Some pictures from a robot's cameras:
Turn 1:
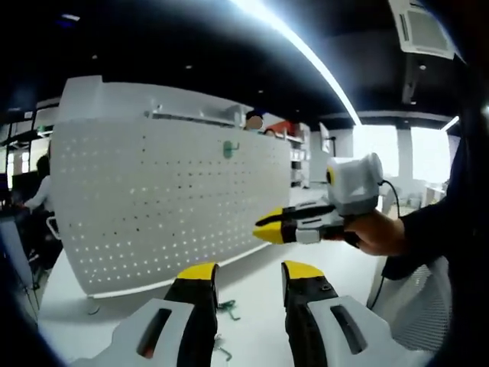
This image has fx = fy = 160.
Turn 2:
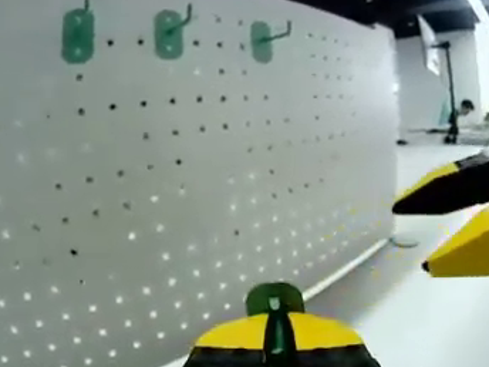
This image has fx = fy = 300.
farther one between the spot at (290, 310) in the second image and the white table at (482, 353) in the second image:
The white table at (482, 353) in the second image.
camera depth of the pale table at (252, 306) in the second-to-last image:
10.4 in.
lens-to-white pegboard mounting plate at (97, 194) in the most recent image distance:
8.4 in.
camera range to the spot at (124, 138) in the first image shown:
9.0 in.
